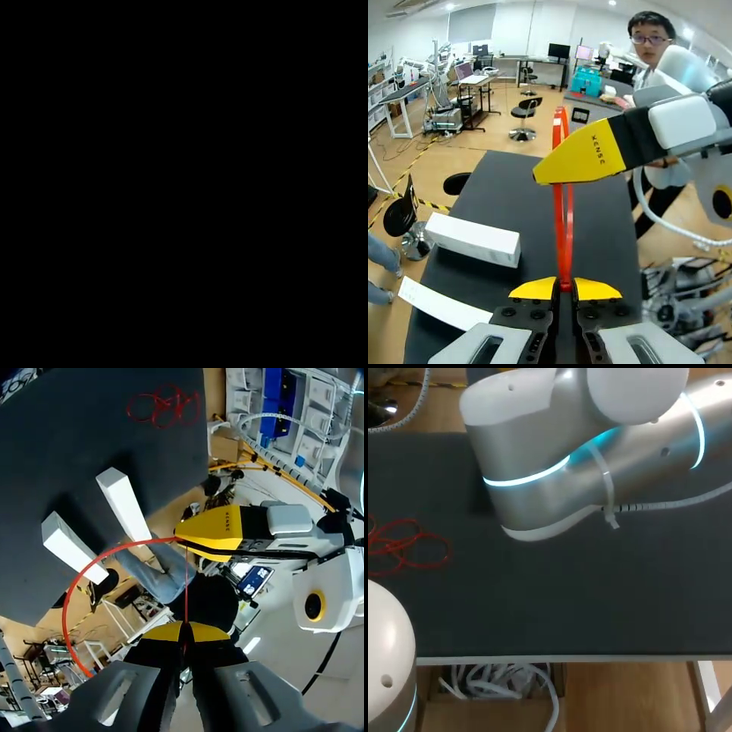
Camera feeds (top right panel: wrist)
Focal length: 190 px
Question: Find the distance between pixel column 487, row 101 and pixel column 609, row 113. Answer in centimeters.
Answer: 258.7 cm.

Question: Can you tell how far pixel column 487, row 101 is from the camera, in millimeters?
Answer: 3253 mm.

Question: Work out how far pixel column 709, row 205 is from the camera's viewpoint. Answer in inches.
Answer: 4.2 in.

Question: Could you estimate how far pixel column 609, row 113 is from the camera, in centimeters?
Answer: 160.4 cm.

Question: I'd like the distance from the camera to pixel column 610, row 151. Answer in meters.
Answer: 0.082 m.

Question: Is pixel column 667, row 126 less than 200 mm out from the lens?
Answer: Yes.

